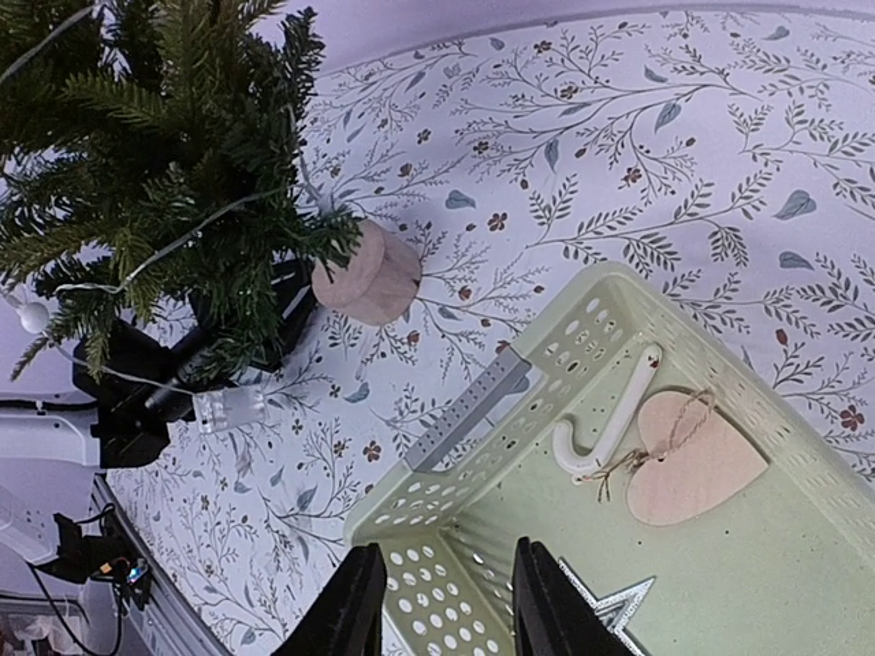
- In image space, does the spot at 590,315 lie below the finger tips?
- No
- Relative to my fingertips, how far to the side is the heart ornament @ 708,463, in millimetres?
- Right: 144 millimetres
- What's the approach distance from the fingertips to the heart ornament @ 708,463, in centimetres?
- 10.0 centimetres
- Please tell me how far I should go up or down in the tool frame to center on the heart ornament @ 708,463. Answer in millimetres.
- Down: 71 millimetres
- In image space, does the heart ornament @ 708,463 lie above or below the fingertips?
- Above
